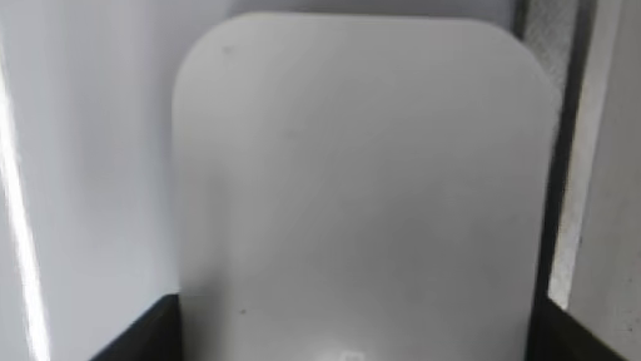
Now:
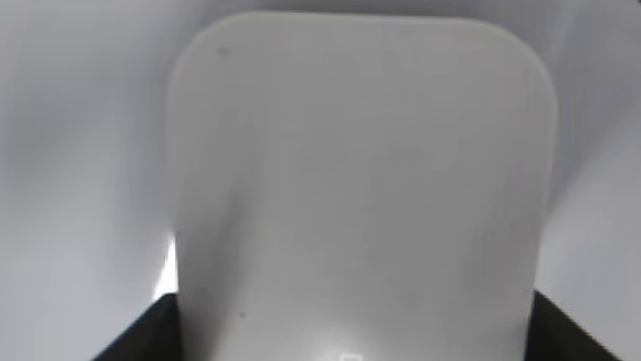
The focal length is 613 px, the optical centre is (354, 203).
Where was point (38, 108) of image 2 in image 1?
out of view
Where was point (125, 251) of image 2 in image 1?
out of view
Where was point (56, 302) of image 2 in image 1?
out of view
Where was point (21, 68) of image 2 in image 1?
out of view
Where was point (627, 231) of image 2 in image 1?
out of view
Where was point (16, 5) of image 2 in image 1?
out of view
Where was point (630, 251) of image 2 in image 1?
out of view
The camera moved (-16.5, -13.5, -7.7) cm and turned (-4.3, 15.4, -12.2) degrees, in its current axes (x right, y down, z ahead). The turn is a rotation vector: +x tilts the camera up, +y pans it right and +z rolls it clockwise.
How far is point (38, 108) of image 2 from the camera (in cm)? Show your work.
Match in image 1: out of view, so can't triangulate
Depth by eye ≈ 13.5 cm
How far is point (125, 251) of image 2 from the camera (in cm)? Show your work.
Match in image 1: out of view, so can't triangulate
Depth by eye ≈ 15.0 cm
